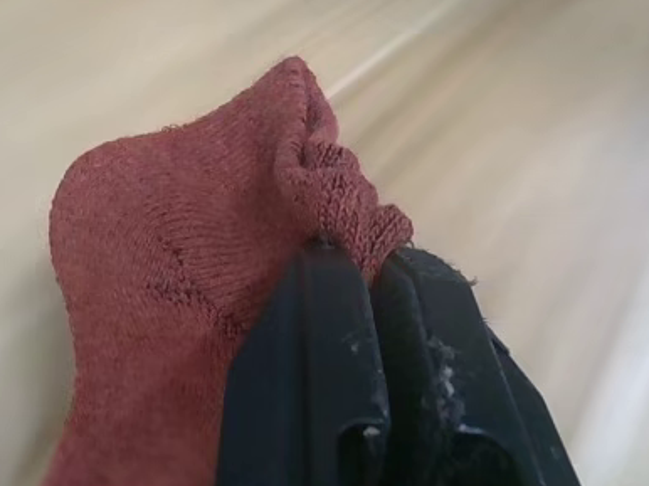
Looking at the spot at (453, 301) and the spot at (138, 449), what sits nearer the lens is the spot at (453, 301).
Of the spot at (337, 433) and the spot at (254, 207), the one sitting further away is the spot at (254, 207).
As the crow flies, the spot at (98, 323) to the spot at (278, 138) is 2 inches.
The camera is separated from the spot at (278, 138) by 4 inches.
